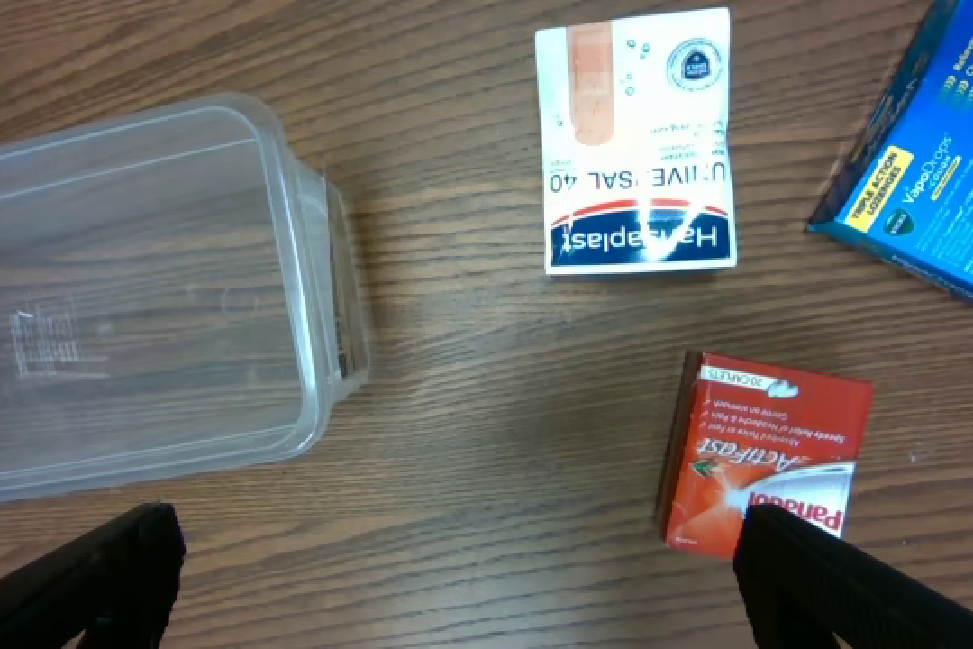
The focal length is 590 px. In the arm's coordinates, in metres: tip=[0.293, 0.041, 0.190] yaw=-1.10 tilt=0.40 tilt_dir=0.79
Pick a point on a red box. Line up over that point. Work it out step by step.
Red box: pixel (770, 420)
Going straight down, the gripper lands at: (505, 372)
Gap right in the picture ≈ 0.112 m
Gap up in the picture ≈ -0.013 m
Picture right, in the arm's axes = (cos(yaw), sin(yaw)) = (cos(-1.10), sin(-1.10)) = (0.454, -0.891)
Picture up, in the arm's axes = (-sin(yaw), cos(yaw)) = (0.891, 0.454)
Move = gap right · picture right + gap up · picture up = 0.112 · (0.454, -0.891) + (-0.013) · (0.891, 0.454) = (0.039, -0.106) m
New position = tip + move = (0.293, 0.041) + (0.039, -0.106) = (0.332, -0.065) m
Length of the move = √(0.039² + (-0.106)²) = 0.113 m
Already lined up (within 0.02 m)? 0.113 ≥ 0.02, so no
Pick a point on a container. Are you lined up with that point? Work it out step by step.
Container: pixel (125, 249)
Going straight down, the gripper lands at: (505, 372)
Gap right in the picture ≈ -0.213 m
Gap up in the picture ≈ 0.064 m
Picture right, in the arm's axes = (cos(yaw), sin(yaw)) = (cos(-1.10), sin(-1.10)) = (0.454, -0.891)
Picture up, in the arm's axes = (-sin(yaw), cos(yaw)) = (0.891, 0.454)
Move = gap right · picture right + gap up · picture up = -0.213 · (0.454, -0.891) + 0.064 · (0.891, 0.454) = (-0.040, 0.219) m
New position = tip + move = (0.293, 0.041) + (-0.040, 0.219) = (0.253, 0.260) m
Length of the move = √((-0.040)² + 0.219²) = 0.223 m
Lined up (within 0.02 m)? 0.223 ≥ 0.02, so no
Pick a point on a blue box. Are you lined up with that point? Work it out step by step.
Blue box: pixel (927, 204)
Going straight down, the gripper lands at: (505, 372)
Gap right in the picture ≈ 0.170 m
Gap up in the picture ≈ 0.077 m
Picture right, in the arm's axes = (cos(yaw), sin(yaw)) = (cos(-1.10), sin(-1.10)) = (0.454, -0.891)
Picture up, in the arm's axes = (-sin(yaw), cos(yaw)) = (0.891, 0.454)
Move = gap right · picture right + gap up · picture up = 0.170 · (0.454, -0.891) + 0.077 · (0.891, 0.454) = (0.146, -0.117) m
New position = tip + move = (0.293, 0.041) + (0.146, -0.117) = (0.439, -0.076) m
Length of the move = √(0.146² + (-0.117)²) = 0.187 m
Lined up (within 0.02 m)? 0.187 ≥ 0.02, so no
